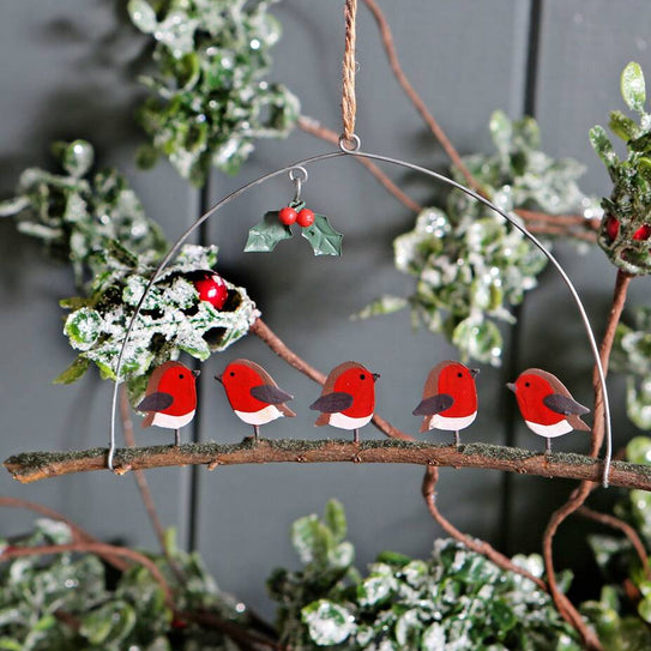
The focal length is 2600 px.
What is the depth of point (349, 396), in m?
0.857
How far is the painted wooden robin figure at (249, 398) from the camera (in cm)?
86.2
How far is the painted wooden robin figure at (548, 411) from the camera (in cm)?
85.6
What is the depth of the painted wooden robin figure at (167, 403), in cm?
85.8
